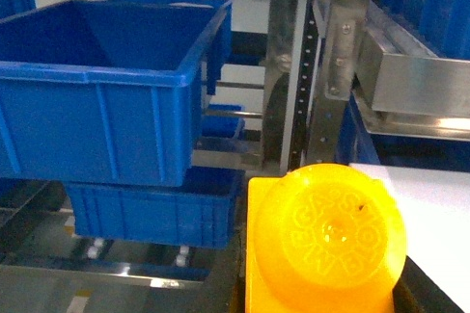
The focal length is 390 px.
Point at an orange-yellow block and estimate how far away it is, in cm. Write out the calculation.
Location: (326, 241)
Edges: (246, 273), (397, 277)
Size in pixels = sqrt((397 - 246)**2 + (277 - 273)**2) = 151 px
Real size ~ 2.9 cm
Depth = focal length * real size / size in pixels = 390 * 2.9 / 151 = 7.5 cm
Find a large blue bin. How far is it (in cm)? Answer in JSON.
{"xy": [75, 91], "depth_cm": 47.0}
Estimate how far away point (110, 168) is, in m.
0.532
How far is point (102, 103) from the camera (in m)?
0.478
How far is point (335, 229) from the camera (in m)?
0.070
